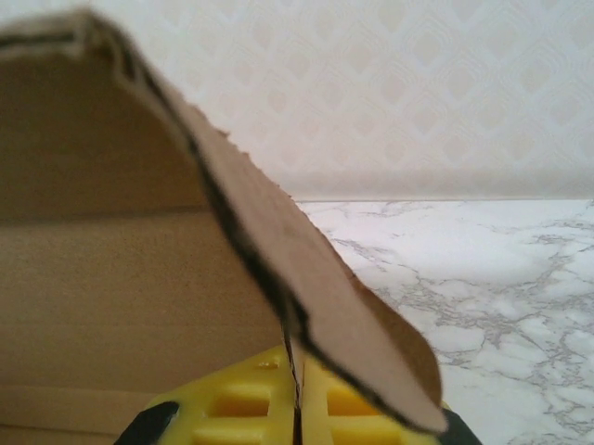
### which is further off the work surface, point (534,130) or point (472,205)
point (534,130)

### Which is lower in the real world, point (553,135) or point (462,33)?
point (553,135)

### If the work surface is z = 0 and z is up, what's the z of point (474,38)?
~161 mm

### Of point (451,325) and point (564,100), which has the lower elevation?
point (451,325)

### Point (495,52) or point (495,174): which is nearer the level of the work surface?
point (495,174)

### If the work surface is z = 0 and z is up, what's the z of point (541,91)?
~107 mm

